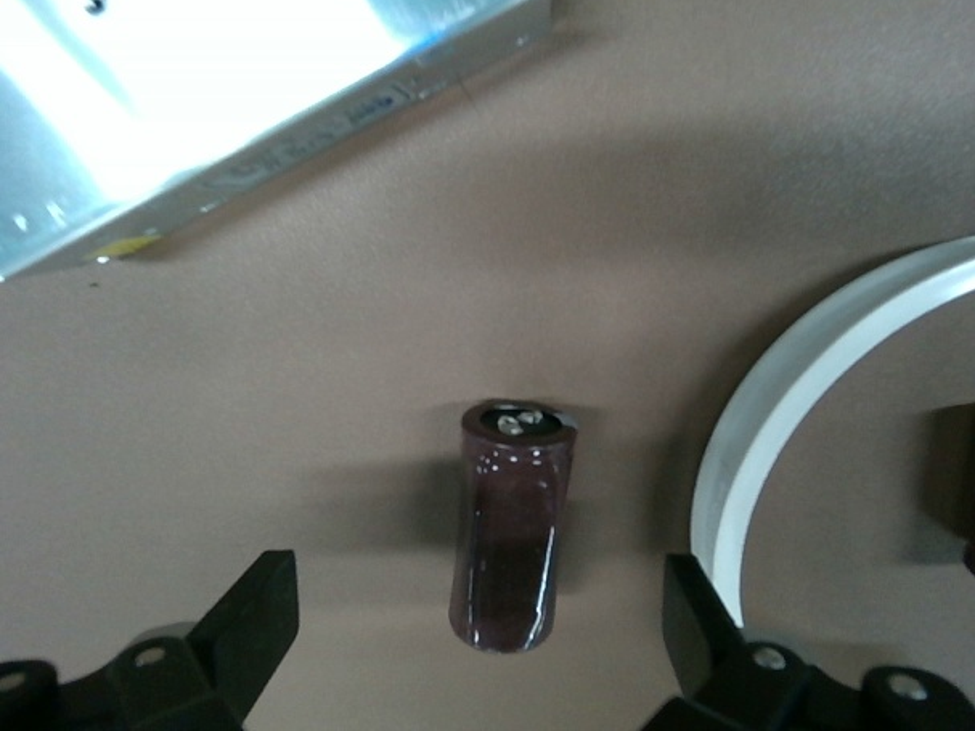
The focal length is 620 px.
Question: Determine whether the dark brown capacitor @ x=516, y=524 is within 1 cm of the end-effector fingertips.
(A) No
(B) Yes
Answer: (A) No

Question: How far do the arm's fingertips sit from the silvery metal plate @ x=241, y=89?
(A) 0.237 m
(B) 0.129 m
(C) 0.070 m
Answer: (B) 0.129 m

